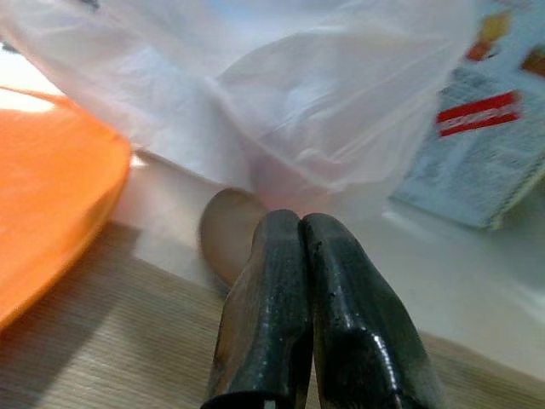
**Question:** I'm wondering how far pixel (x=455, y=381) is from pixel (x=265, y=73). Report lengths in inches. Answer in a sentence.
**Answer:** The distance separating pixel (x=265, y=73) and pixel (x=455, y=381) is roughly 5.3 in.

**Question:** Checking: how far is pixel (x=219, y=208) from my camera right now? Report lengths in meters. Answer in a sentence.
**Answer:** The camera sees pixel (x=219, y=208) at a depth of 0.149 m.

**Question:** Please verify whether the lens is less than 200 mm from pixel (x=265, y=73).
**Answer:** Yep.

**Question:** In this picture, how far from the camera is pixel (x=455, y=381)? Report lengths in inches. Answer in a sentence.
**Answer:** In camera coordinates, pixel (x=455, y=381) has a depth of 5.1 in.

